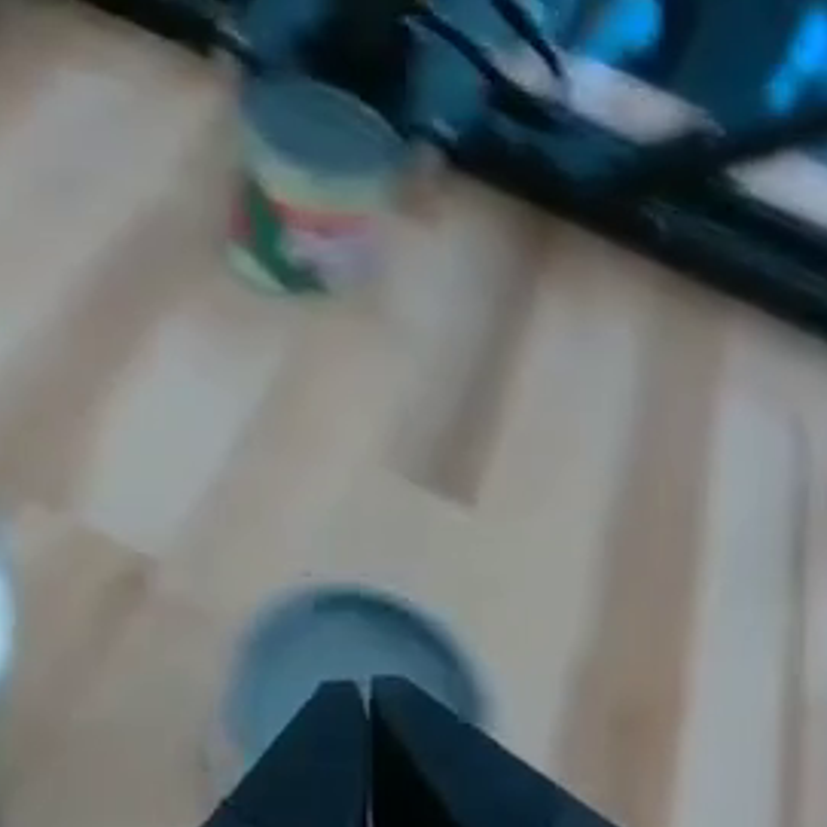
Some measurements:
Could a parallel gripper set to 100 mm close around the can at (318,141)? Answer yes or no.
Yes.
